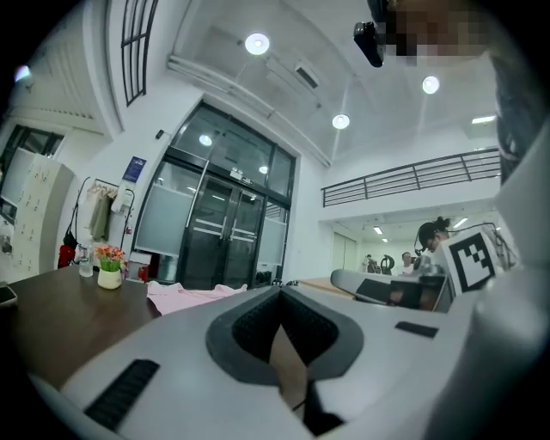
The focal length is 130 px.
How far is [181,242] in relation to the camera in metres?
2.091

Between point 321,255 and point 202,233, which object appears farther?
point 321,255

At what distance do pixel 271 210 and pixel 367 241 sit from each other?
644.3 centimetres

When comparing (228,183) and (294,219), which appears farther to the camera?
(294,219)

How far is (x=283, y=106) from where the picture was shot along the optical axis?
11.052ft

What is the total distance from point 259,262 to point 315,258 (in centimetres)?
194.8

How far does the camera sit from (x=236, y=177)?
113.78 inches

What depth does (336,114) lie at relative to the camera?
3241 millimetres

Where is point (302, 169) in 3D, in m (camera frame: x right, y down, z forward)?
(0.862, -1.747, 4.176)

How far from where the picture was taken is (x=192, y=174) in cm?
240.4

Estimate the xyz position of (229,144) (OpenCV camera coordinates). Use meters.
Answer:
(-1.236, -1.998, 2.991)

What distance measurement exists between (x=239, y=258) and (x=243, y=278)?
0.491m

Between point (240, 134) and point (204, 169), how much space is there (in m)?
1.635

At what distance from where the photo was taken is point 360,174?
370.6cm

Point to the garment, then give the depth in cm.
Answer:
[185,296], 50.6 cm

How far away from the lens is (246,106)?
9.624 ft

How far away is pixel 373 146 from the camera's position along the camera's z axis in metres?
3.528

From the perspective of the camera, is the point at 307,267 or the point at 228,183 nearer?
the point at 228,183
